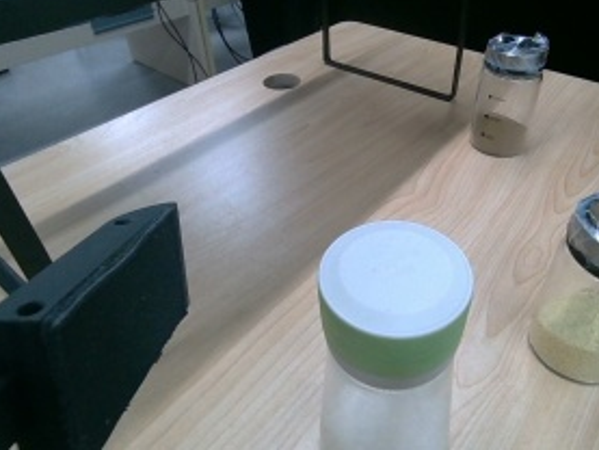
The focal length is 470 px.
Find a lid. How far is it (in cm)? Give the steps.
Location: (394, 278)
Edges: (395, 221), (395, 386)
Apparent size = 386 - 221 = 165 px
Physical size: about 7.2 cm
Depth = focal length * physical size / apparent size = 470 * 7.2 / 165 = 20.5 cm
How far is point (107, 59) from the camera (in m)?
2.322
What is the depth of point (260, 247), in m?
0.432
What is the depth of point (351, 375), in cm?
20.2
